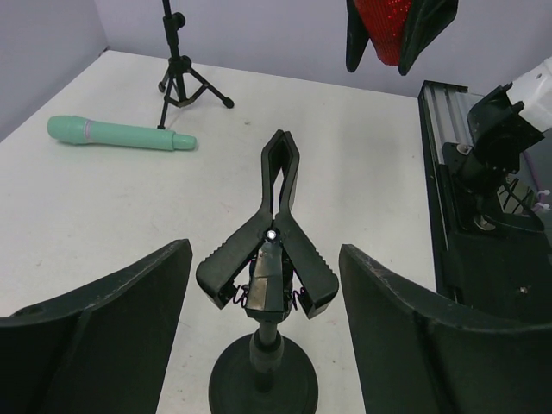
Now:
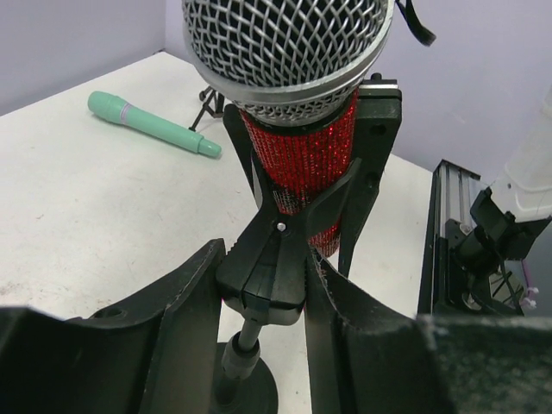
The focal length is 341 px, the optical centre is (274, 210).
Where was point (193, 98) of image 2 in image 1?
[153, 93]
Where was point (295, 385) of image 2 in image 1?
[331, 355]
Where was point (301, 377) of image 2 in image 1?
[335, 345]
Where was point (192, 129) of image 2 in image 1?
[161, 127]
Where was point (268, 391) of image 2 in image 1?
[307, 368]
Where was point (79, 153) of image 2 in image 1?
[57, 186]
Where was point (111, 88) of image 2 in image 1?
[66, 108]
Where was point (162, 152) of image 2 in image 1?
[138, 160]
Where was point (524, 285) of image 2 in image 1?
[534, 190]
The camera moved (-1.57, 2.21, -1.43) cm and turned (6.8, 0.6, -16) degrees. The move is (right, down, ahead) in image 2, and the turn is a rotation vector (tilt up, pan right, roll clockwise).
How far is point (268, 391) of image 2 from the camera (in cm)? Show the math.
Same point in image 1: (307, 368)
Lens distortion: small
Corrected for the turn = (307, 368) rotated by (-6.8, -0.6, 16) degrees = (252, 423)
Parallax in y = 423 - 391 = 32 px
Pixels from centre = 423 - 210 = 213 px
Depth = (focal length × move down - pixels from centre × move ahead) / parallax = (341 × 2.21 - 213 × (-1.43)) / 32 = (753.61 - (-304.59)) / 32 = 1058.2 / 32 = 33.1 cm
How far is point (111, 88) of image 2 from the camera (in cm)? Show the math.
Same point in image 1: (66, 108)
Lens distortion: small
Corrected for the turn = (66, 108) rotated by (-6.8, -0.6, 16) degrees = (99, 98)
Parallax in x = 99 - 111 = -12 px
Pixels from centre = 99 - 274 = -175 px
Depth = (focal length × move right - pixels from centre × move ahead) / parallax = (341 × (-1.57) - (-175) × (-1.43)) / (-12) = (-535.37 - 250.25) / (-12) = -785.62 / (-12) = 65.5 cm
